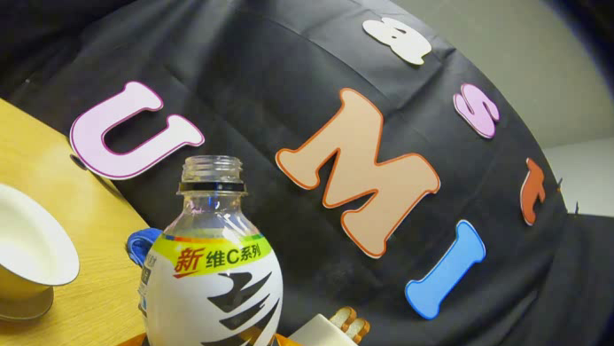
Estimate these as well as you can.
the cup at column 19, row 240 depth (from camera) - 11.0 cm
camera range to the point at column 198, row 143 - 69.7 cm
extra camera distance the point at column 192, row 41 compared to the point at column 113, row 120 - 15.6 cm
